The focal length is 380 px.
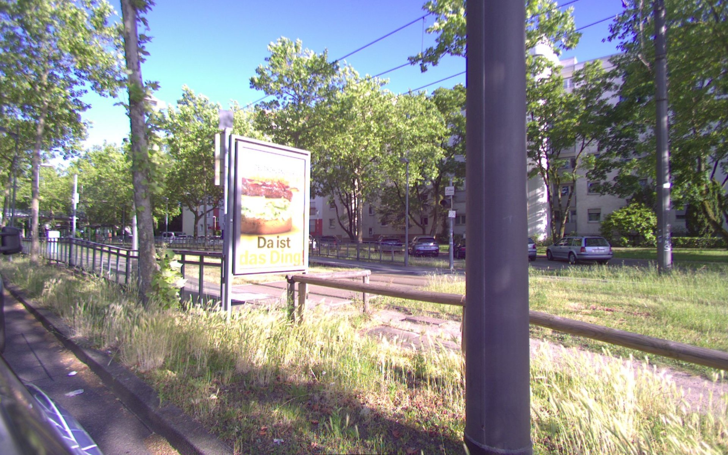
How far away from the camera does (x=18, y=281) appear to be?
32.7 ft

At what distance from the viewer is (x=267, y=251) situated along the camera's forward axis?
5.72 m

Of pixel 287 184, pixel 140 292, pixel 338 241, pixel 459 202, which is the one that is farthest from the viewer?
pixel 459 202

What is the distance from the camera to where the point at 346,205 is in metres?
44.7

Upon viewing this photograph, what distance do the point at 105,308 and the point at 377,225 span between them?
155ft

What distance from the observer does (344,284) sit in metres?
10.7

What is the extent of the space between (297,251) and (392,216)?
41.6m

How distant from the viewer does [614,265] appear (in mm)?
19290

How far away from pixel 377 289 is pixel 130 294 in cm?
553

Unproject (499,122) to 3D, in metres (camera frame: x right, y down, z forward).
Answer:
(0.73, -0.52, 1.95)

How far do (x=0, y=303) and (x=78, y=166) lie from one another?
79909mm

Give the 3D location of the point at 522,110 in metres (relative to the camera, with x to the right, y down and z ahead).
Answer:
(0.81, -0.56, 1.87)

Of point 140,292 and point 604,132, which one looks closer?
point 140,292

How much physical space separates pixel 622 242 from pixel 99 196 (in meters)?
59.4

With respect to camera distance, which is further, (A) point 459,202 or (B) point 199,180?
(A) point 459,202

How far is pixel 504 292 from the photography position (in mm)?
8100

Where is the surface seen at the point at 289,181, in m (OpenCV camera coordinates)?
(-1.10, -0.70, 6.05)

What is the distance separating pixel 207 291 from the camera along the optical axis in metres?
8.93

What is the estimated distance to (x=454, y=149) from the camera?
3409cm

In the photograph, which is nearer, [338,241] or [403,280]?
[403,280]

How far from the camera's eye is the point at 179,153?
28.8 m

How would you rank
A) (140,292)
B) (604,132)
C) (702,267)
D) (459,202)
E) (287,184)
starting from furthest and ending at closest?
(459,202) → (604,132) → (702,267) → (140,292) → (287,184)

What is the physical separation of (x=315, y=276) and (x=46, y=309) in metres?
5.38
